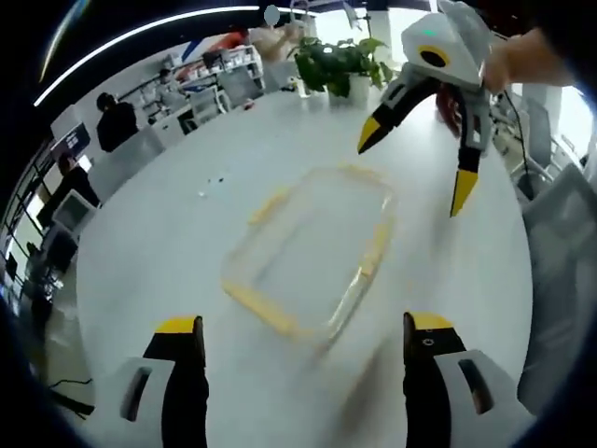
> Determine the distance from the white table at x=167, y=252 to pixel x=198, y=174. No need to be exact. Reply in plain English.
I'd say 9 in.
> From where the camera is, is the white table at x=167, y=252 the more distant one compared to pixel x=198, y=174? (Y/N)
N
> How far does pixel x=231, y=82 sit from pixel x=183, y=267? No need to be exact. Reply in plain English.
roughly 84 in
> How do pixel x=311, y=311 and pixel x=231, y=82 compare, which is closer to the camera? Reply in plain English.
Pretty sure it's pixel x=311, y=311.
> depth of pixel x=395, y=138
No need to be exact. Reply in plain English.
Estimated at 16 in.
> Would you say pixel x=183, y=267 lies more than 6 in from where the camera is? (Y/N)
Y
> Is pixel x=147, y=260 or is pixel x=441, y=152 the farther one from the camera? Reply in plain English.
Looks like pixel x=441, y=152.
